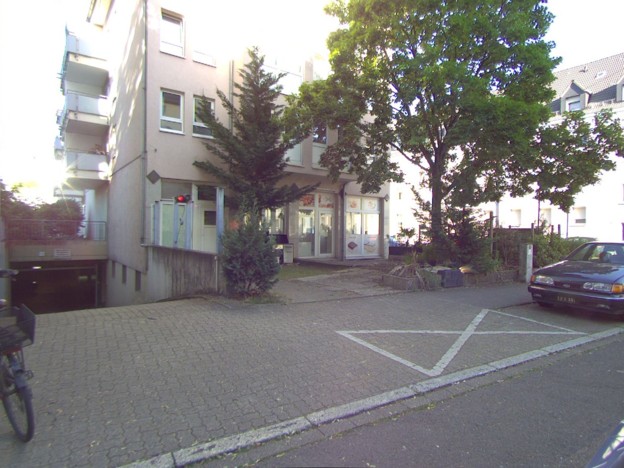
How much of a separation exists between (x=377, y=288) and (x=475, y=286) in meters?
2.77

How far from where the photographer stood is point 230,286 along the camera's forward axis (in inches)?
306

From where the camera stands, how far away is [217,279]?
26.8 feet

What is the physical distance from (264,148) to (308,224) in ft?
48.4

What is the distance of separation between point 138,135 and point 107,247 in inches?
326

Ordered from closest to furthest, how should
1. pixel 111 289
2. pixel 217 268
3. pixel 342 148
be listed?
1. pixel 217 268
2. pixel 342 148
3. pixel 111 289

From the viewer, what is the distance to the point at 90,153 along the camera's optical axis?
761 inches

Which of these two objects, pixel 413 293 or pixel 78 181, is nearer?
pixel 413 293

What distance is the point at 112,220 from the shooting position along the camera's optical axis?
19201 millimetres

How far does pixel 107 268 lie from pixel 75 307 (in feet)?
12.7

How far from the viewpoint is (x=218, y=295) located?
7974 mm

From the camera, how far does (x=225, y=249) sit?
24.3 ft

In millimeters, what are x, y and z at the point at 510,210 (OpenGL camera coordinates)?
(18174, 2117, -34935)

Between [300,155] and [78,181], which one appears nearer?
[300,155]

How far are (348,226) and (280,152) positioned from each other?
9.29m

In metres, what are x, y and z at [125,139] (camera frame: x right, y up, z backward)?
(-7.78, 3.79, -16.38)

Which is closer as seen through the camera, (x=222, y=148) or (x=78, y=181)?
(x=222, y=148)

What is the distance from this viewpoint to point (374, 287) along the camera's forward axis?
9341 millimetres

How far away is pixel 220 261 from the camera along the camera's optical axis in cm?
808

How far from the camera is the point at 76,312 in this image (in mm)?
21159

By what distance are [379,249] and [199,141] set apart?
10.6 metres

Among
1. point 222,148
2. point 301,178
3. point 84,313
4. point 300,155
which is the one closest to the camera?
point 222,148

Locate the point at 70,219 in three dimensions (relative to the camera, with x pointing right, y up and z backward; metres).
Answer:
(-13.07, 0.77, -21.37)
